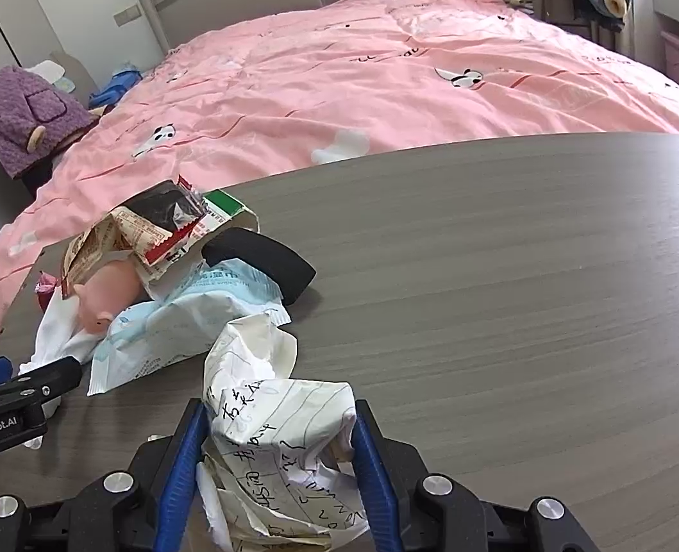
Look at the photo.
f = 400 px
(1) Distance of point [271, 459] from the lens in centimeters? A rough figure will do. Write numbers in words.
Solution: nine centimetres
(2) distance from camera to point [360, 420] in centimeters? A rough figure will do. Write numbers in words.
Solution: ten centimetres
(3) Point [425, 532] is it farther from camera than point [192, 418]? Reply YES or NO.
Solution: NO
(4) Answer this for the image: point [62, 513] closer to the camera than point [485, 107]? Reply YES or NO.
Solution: YES
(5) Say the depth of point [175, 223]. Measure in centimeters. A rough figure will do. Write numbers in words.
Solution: twenty-one centimetres
